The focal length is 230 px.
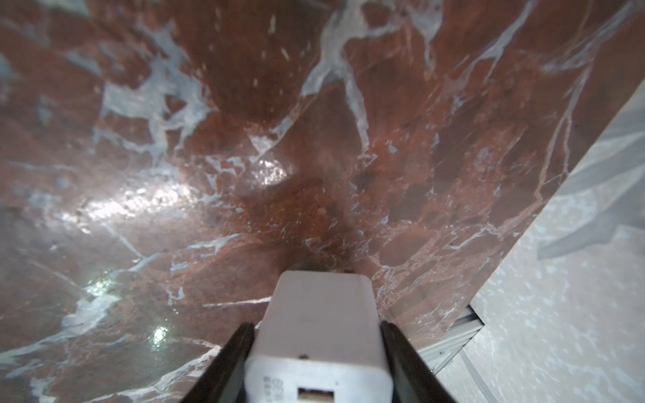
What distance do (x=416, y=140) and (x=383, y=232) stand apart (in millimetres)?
54

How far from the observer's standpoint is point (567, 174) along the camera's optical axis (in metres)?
0.148

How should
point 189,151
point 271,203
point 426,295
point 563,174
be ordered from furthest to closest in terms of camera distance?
point 426,295, point 563,174, point 271,203, point 189,151

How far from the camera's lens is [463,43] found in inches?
3.02

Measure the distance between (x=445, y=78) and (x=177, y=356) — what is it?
202 mm

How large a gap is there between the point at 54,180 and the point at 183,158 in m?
0.036

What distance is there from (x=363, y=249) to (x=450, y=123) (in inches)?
2.93

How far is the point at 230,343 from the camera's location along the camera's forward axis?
0.080m

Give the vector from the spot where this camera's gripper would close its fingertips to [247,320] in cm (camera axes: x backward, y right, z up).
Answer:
(-4.9, -4.4, -1.9)

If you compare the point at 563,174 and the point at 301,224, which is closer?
the point at 301,224

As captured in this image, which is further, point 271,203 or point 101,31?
point 271,203

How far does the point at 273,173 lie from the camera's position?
8.6 cm

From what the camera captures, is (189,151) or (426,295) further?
(426,295)

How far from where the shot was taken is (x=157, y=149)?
6.9cm

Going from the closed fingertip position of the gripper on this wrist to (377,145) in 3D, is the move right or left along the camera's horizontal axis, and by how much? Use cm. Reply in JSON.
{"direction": "right", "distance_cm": 2.5}

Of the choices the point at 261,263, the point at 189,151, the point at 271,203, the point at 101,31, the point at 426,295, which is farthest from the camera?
the point at 426,295

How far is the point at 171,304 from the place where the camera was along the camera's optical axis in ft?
0.376

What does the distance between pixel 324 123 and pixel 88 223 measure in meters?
0.087

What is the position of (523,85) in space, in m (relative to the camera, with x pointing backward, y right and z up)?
(-0.095, 0.087, 0.046)

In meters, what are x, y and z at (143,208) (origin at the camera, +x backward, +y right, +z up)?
(-0.080, -0.060, -0.002)

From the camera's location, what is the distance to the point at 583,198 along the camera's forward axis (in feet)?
0.657

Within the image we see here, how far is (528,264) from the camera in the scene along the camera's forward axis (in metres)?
0.257

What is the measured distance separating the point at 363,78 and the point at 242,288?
110 mm

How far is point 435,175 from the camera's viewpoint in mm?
113

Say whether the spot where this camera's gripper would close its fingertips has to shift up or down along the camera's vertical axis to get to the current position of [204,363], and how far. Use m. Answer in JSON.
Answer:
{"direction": "down", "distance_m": 0.057}

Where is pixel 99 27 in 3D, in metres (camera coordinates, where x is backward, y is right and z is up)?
(-0.051, -0.048, 0.037)

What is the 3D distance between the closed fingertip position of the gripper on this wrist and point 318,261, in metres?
0.039
